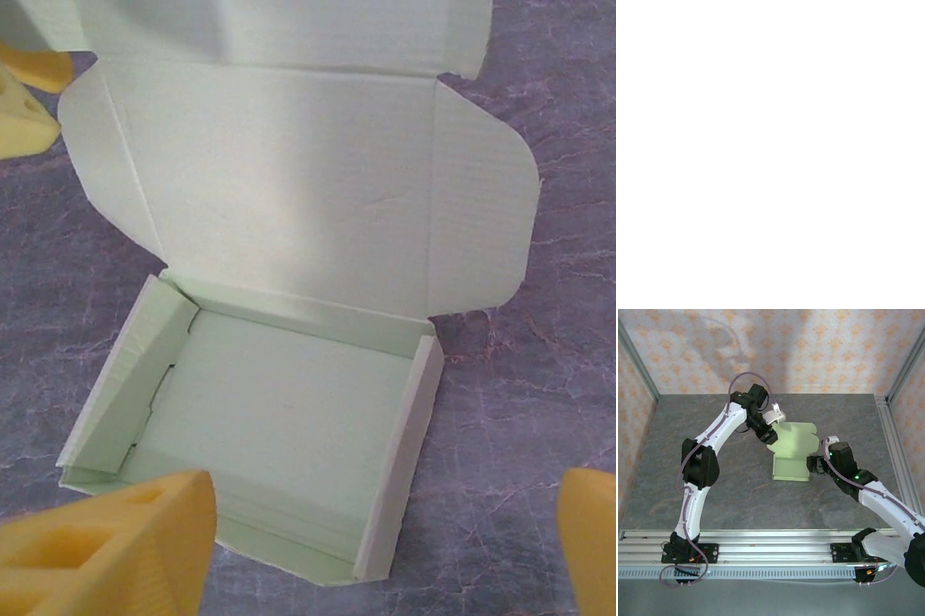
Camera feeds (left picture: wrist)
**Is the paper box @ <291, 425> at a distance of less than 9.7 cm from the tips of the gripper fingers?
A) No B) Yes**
A

